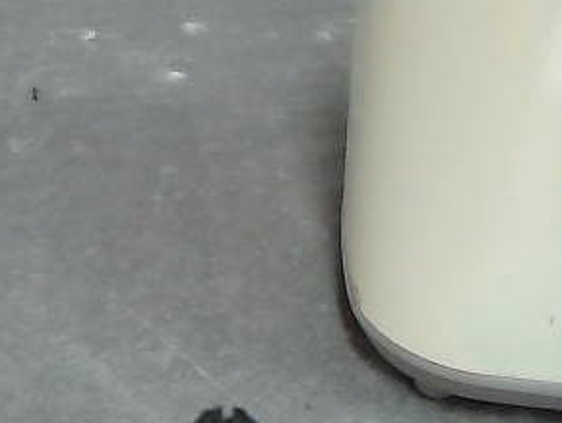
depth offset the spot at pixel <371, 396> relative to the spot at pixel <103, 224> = -83 millimeters.
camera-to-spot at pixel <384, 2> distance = 229 millimeters.
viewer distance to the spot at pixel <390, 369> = 295 millimeters.
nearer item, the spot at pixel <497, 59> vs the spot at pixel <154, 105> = The spot at pixel <497, 59>.
